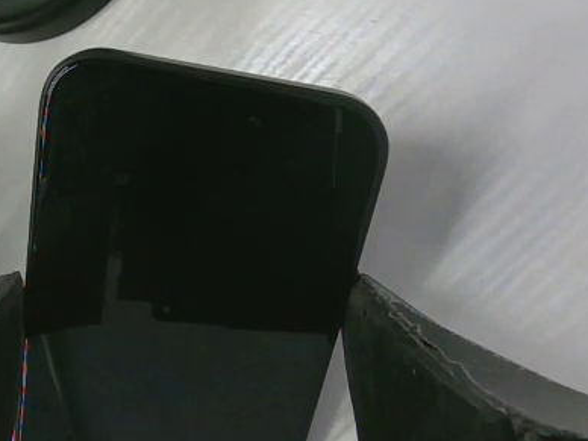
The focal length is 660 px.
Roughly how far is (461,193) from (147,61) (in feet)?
0.27

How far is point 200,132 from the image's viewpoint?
0.431 feet

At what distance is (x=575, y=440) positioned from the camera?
0.208ft

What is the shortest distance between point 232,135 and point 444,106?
6.0 cm

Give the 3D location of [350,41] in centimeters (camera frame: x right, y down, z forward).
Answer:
(1.4, -4.6, 17.2)

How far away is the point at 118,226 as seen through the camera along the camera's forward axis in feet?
0.44

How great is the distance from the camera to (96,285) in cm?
13.9

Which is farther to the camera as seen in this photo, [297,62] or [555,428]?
[297,62]

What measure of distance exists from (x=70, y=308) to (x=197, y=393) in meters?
0.04

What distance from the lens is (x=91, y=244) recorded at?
13.6cm

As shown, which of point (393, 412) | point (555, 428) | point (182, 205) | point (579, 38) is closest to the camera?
point (555, 428)

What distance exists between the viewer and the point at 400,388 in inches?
4.36

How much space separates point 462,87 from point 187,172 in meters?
0.07

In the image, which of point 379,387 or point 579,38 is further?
point 579,38

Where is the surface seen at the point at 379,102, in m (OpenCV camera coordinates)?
(0.021, -0.030, 0.170)

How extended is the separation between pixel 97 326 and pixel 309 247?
0.05 metres

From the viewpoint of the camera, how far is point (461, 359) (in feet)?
0.32

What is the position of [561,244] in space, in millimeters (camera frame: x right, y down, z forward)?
(59, 5, 158)

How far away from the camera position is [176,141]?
0.13 meters

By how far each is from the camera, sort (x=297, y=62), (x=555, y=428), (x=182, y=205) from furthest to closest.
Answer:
(x=297, y=62) → (x=182, y=205) → (x=555, y=428)

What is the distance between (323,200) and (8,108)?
0.13 metres

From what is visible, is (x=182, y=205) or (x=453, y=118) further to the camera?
(x=453, y=118)

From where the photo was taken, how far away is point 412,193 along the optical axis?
16.8cm
